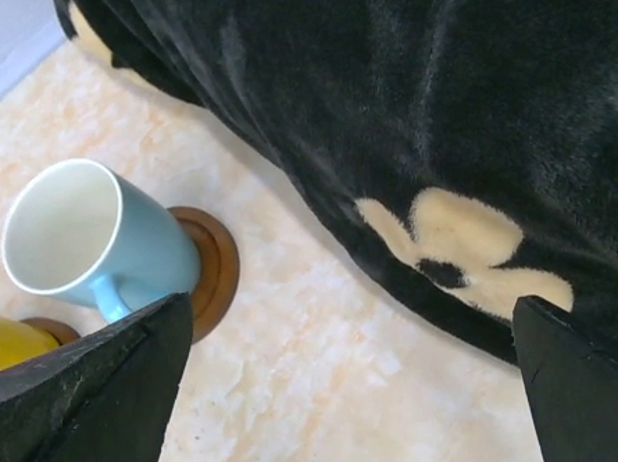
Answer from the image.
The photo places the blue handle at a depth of 29 centimeters.
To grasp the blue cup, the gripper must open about 7 centimeters.
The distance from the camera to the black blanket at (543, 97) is 14 centimeters.
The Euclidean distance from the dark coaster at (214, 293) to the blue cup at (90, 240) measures 9 centimeters.
